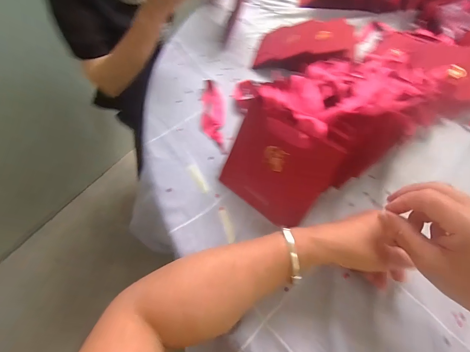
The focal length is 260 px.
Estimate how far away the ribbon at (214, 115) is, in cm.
47.1
